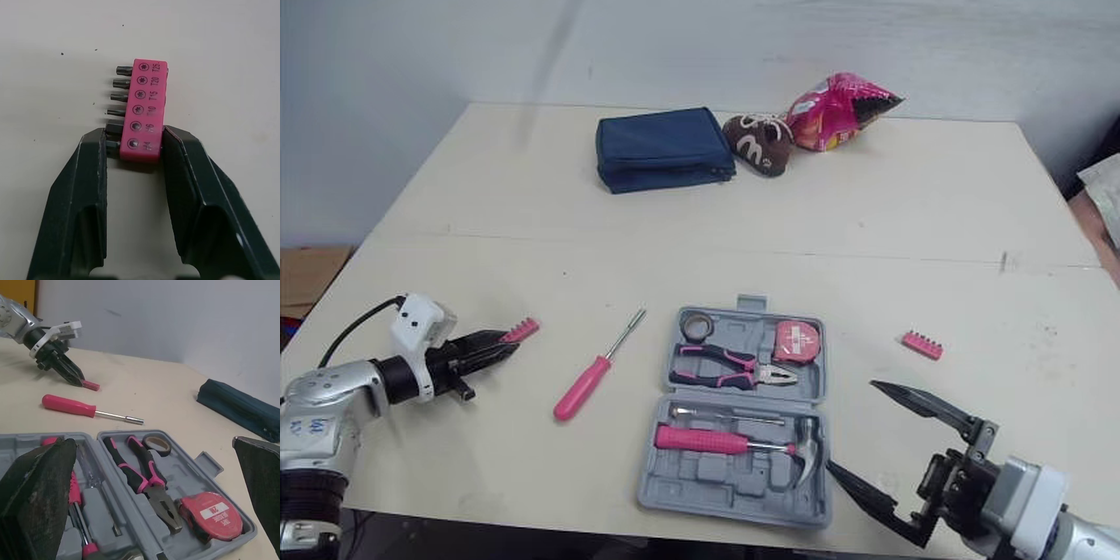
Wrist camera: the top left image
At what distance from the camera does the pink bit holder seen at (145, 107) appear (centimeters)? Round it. about 9 centimeters
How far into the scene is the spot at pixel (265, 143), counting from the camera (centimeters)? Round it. about 10 centimeters
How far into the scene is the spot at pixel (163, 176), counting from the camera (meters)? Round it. about 0.10 meters
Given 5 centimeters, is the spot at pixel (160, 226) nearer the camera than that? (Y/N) N
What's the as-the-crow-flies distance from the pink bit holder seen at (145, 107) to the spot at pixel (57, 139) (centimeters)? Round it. about 4 centimeters
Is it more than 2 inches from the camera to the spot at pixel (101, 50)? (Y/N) Y
